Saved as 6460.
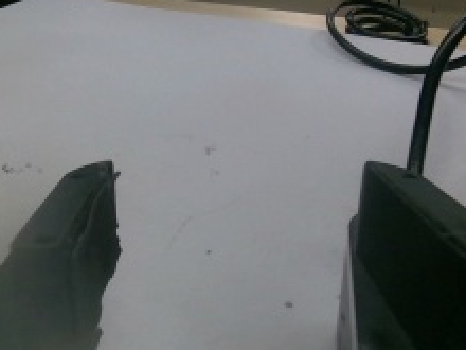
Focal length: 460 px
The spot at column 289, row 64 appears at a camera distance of 15.2 inches.
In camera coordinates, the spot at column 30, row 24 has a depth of 21.2 inches.
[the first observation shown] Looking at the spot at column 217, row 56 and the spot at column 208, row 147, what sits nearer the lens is the spot at column 208, row 147.
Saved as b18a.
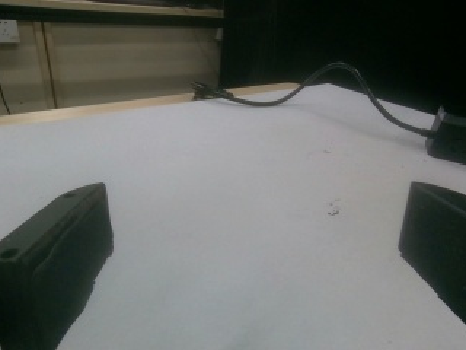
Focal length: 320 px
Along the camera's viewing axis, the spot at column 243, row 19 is 52.2 inches out.
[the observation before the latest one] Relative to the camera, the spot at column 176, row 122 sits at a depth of 12.6 inches.
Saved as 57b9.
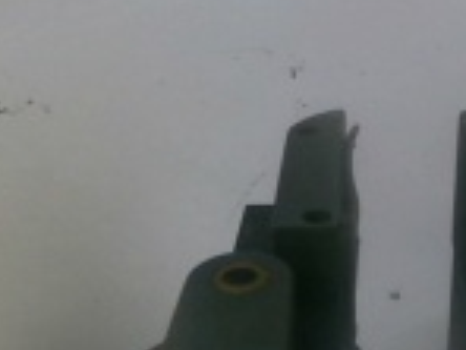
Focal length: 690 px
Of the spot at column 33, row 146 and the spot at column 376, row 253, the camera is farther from the spot at column 33, row 146.
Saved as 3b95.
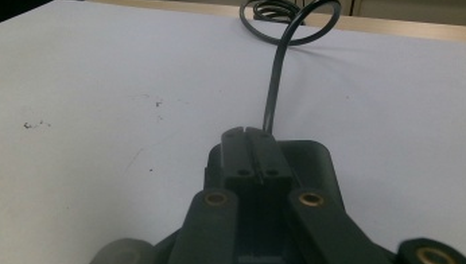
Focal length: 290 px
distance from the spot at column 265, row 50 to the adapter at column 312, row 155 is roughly 10.0 inches
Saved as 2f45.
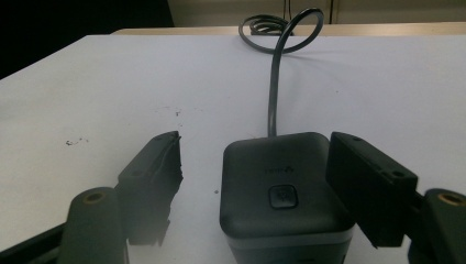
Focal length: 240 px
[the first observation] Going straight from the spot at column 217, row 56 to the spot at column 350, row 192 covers 8.4 inches.
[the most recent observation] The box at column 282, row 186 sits 4.5 inches from the camera.
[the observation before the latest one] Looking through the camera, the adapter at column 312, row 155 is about 4.7 inches away.
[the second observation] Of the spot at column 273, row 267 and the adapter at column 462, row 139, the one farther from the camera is the adapter at column 462, row 139.
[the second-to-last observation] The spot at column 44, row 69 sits 14.4 inches from the camera.
